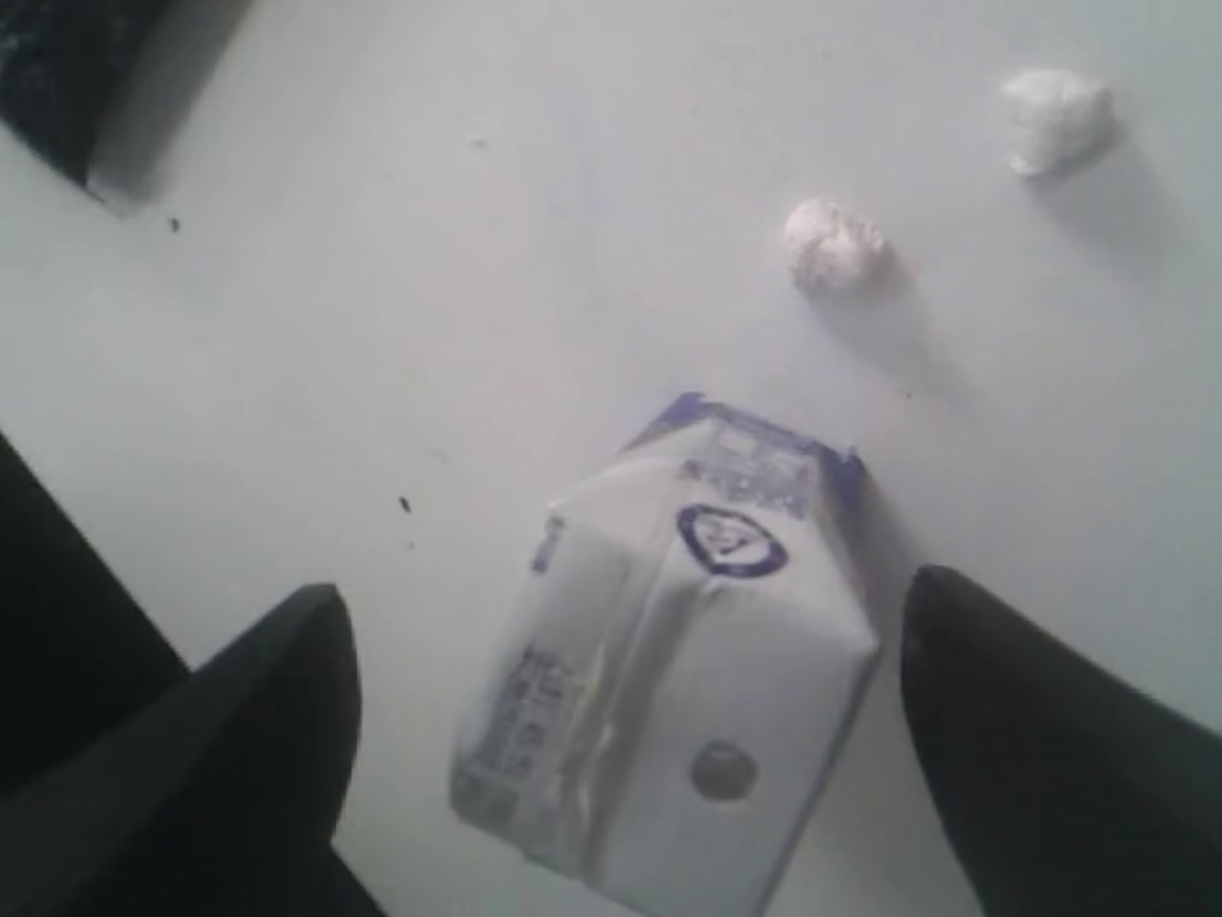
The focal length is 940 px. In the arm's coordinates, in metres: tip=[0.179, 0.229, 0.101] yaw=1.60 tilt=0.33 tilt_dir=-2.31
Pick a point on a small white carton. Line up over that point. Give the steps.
Small white carton: pixel (657, 669)
Going straight down, the gripper lands at: (607, 666)
Offset right in the image: about 0.009 m
Offset up in the image: about 0.006 m
Image right, in the arm's axes = (cos(yaw), sin(yaw)) = (cos(1.60), sin(1.60)) = (-0.029, 1.000)
Image up, in the arm's axes = (-sin(yaw), cos(yaw)) = (-1.000, -0.029)
Move = offset right * image right + offset up * image up = 0.009 * (-0.029, 1.000) + 0.006 * (-1.000, -0.029) = (-0.006, 0.009) m
Goal = tip + move = (0.179, 0.229) + (-0.006, 0.009) = (0.173, 0.238) m
Distance to move = sqrt((-0.006)^2 + 0.009^2) = 0.011 m
Lined up before the move (within 0.02 m)? 0.011 < 0.02, so yes
